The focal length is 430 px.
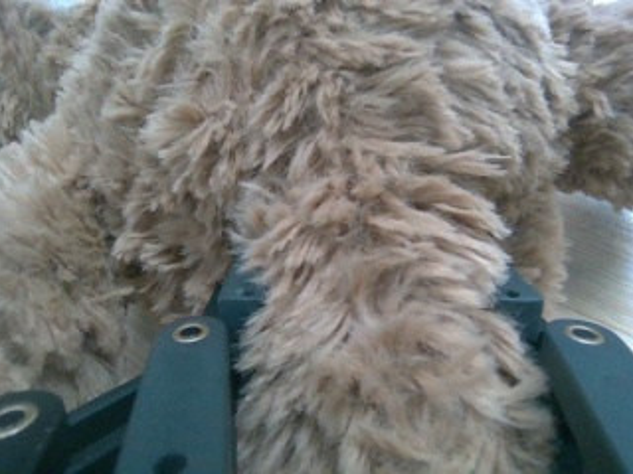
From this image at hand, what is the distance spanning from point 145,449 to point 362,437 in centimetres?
3.0

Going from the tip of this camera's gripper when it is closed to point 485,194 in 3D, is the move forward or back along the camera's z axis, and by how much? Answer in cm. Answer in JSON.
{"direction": "back", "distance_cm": 3.3}

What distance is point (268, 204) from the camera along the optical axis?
0.08 meters

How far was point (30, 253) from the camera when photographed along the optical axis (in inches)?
3.56

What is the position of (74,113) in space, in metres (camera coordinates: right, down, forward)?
(-0.056, -0.029, 0.100)

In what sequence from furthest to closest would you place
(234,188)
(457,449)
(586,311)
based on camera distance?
(586,311) > (234,188) > (457,449)

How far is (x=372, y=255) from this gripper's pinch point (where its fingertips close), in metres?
0.04

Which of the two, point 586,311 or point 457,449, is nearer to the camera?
point 457,449

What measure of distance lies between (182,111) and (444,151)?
4.9 cm

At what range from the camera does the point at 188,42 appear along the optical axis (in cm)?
8.3

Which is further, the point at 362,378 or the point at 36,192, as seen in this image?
the point at 36,192

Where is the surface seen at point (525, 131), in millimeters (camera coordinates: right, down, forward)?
(41, -21, 82)

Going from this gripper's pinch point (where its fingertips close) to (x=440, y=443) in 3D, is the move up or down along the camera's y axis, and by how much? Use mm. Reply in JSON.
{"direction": "down", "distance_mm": 23}

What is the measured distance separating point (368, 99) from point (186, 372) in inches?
2.13

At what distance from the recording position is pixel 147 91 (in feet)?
0.29

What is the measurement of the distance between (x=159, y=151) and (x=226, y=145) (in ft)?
0.05

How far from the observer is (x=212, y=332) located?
0.07 m

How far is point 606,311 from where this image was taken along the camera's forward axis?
143 millimetres

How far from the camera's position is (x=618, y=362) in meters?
0.06

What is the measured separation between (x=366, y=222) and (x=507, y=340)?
1.15 inches

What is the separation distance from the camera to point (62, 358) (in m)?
0.09

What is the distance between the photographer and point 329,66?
77mm

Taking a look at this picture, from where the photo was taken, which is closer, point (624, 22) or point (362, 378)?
point (362, 378)

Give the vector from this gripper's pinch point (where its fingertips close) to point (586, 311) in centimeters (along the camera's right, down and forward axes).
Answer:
(8.1, 1.9, 3.2)

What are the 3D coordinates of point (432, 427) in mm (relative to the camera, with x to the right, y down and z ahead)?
(17, 28, 62)

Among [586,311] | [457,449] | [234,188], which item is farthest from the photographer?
[586,311]
